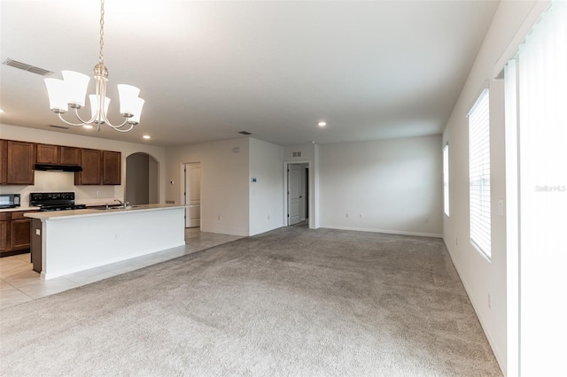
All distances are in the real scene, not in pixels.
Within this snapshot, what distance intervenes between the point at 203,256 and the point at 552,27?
4.85 metres

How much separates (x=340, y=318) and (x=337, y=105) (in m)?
3.01

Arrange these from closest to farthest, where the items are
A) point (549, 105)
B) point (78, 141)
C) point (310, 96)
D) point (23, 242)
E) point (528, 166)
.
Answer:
point (549, 105)
point (528, 166)
point (310, 96)
point (23, 242)
point (78, 141)

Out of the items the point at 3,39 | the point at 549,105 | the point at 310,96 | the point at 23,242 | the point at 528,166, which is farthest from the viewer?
the point at 23,242

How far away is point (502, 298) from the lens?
1.77 m

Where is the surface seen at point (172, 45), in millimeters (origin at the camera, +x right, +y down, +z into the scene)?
(-1007, -1296, 2289)

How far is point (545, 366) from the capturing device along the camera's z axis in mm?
1308

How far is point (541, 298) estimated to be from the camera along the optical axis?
1.34 metres

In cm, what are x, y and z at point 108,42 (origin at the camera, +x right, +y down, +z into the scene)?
(-154, -129, 222)

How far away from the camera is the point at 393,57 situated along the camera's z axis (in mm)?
2523

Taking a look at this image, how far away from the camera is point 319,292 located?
3059 mm

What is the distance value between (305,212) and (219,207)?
12.2 feet

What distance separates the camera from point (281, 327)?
2.28 m

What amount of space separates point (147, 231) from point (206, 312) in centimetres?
299

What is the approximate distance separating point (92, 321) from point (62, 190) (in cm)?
498

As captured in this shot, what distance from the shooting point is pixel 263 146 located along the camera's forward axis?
710 centimetres

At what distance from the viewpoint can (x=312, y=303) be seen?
275 cm

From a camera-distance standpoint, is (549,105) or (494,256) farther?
(494,256)

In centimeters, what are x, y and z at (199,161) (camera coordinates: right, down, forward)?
(-242, -78, 729)

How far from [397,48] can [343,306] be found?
104 inches

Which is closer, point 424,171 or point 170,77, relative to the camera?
point 170,77

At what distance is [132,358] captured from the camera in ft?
6.10

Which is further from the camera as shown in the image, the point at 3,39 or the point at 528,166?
the point at 3,39
